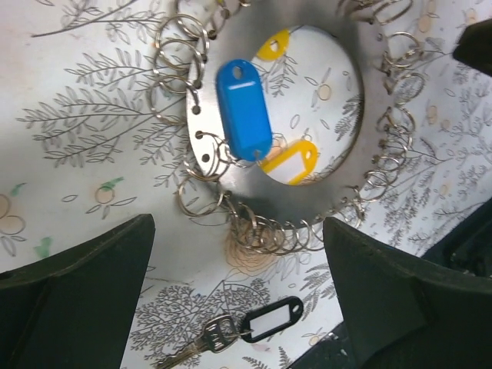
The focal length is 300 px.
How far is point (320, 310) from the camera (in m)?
0.220
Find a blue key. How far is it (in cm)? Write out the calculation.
Pixel: (240, 91)
Opposite edges: (232, 60), (254, 160)
Span in pixels = √((254 - 232)² + (160 - 60)²) = 102 px
True span ≈ 4.8 cm
Depth = focal length × true span / span in pixels = 300 × 4.8 / 102 = 14.1 cm
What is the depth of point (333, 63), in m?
0.173
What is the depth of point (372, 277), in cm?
9.4
